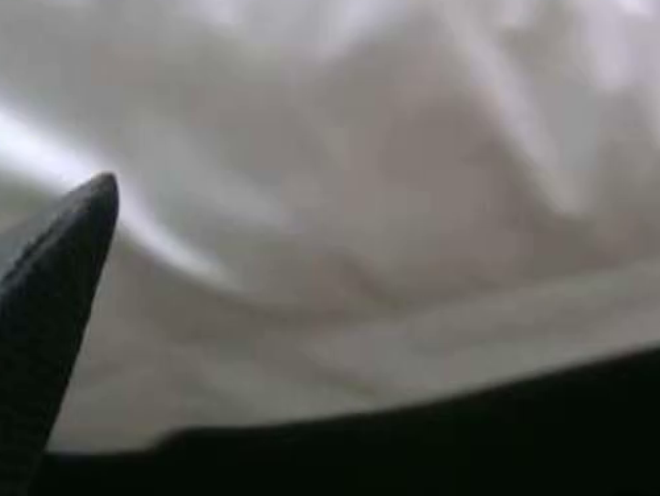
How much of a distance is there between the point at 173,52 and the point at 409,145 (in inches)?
4.02

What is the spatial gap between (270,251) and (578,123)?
0.158 metres

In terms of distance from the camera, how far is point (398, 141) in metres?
0.263

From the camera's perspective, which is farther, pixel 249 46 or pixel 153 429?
pixel 153 429

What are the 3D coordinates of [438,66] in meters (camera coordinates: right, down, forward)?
(0.044, -0.056, 0.261)

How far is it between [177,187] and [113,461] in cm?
12.2

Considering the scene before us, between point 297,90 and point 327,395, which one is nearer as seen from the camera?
point 297,90

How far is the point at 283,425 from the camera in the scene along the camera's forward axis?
12.84 inches

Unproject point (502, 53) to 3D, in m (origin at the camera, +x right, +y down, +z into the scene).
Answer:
(0.076, -0.065, 0.278)

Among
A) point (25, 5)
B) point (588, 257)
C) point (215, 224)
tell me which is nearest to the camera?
point (25, 5)

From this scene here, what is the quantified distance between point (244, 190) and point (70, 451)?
128 millimetres

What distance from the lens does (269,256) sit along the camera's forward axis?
0.848 feet

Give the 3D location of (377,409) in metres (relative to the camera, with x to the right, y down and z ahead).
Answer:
(0.024, 0.064, 0.343)

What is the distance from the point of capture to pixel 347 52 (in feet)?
0.789

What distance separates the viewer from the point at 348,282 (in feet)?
0.928

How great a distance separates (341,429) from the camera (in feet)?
1.118

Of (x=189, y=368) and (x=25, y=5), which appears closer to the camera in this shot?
(x=25, y=5)

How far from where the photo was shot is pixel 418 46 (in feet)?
0.833

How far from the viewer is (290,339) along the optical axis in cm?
28.5

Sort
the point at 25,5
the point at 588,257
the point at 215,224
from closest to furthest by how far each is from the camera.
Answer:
the point at 25,5, the point at 215,224, the point at 588,257

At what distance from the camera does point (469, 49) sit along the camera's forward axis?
268 millimetres

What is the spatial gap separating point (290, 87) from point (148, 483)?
16.6 cm

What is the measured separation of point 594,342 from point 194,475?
0.224m
